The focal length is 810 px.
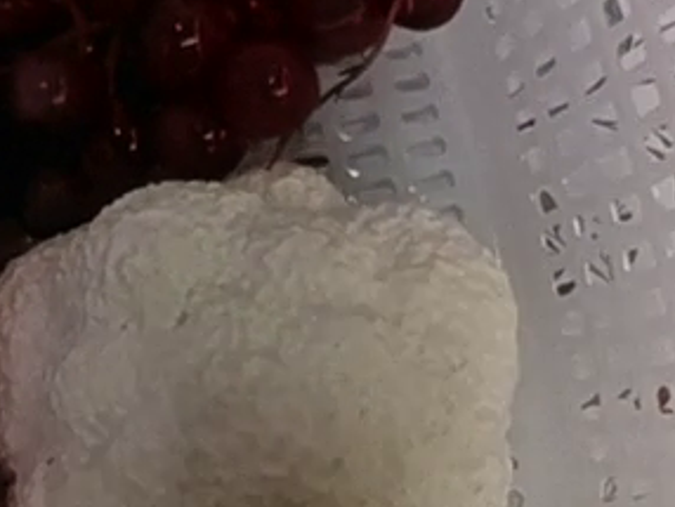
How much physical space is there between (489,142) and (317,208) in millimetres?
76

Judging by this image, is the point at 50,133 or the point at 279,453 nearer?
the point at 279,453

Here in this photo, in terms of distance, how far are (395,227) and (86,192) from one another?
2.73 inches

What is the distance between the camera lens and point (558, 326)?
0.203m

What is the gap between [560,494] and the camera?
198mm

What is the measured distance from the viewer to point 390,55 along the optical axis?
222 mm

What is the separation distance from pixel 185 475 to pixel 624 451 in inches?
4.20

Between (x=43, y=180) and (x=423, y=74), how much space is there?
107 millimetres

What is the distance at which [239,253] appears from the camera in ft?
0.453

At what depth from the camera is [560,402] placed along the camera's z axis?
204 millimetres

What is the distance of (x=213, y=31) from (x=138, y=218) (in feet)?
0.139

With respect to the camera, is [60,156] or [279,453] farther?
[60,156]

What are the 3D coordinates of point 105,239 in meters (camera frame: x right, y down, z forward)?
(-0.041, -0.003, 0.138)

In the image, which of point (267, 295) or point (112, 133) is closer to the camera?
point (267, 295)

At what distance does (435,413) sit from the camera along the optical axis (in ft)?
0.440

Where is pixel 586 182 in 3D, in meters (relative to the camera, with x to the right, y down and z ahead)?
(0.058, -0.017, 0.181)

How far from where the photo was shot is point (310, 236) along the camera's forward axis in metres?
0.140

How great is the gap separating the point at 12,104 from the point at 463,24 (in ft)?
0.416

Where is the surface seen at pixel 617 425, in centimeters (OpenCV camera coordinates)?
(6.6, 4.0, 17.9)

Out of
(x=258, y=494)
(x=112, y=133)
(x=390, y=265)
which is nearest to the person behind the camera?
(x=258, y=494)

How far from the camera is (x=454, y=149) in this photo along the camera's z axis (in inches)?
8.47

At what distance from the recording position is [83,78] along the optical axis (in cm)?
15.8

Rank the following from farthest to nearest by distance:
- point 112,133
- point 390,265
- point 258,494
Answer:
1. point 112,133
2. point 390,265
3. point 258,494
